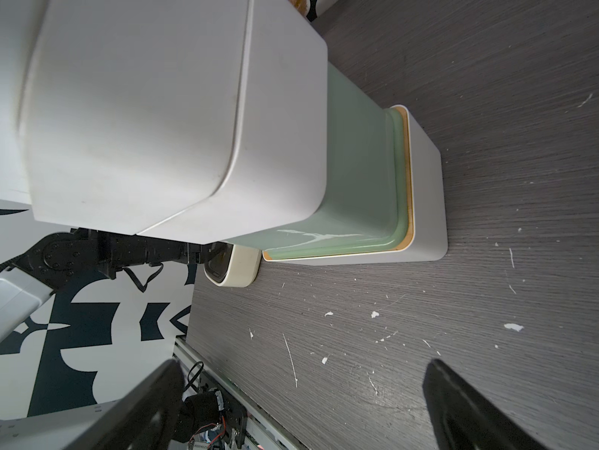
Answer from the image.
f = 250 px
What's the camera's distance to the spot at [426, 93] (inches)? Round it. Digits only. 12
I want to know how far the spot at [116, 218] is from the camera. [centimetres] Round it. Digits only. 14
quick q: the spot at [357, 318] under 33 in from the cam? yep
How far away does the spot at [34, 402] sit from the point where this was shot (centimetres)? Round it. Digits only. 56
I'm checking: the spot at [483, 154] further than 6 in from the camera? yep
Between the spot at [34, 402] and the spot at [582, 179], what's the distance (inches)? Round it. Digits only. 38
